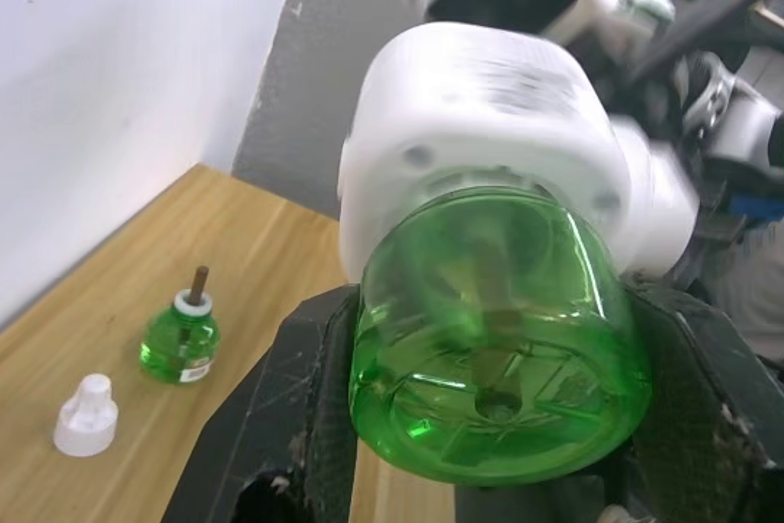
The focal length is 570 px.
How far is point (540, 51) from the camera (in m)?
0.121
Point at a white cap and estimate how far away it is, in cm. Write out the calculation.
Position in the image: (84, 417)
Opposite edges: (78, 457), (99, 373)
Span in the image = sqrt((99 - 78)^2 + (457 - 373)^2) = 87 px
True span ≈ 4.3 cm
Distance from the camera = focal length * true span / span in the image = 570 * 4.3 / 87 = 28.2 cm
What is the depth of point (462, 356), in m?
0.075
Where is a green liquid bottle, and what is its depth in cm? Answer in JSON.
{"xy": [491, 343], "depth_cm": 7.3}
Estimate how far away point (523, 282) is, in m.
0.077
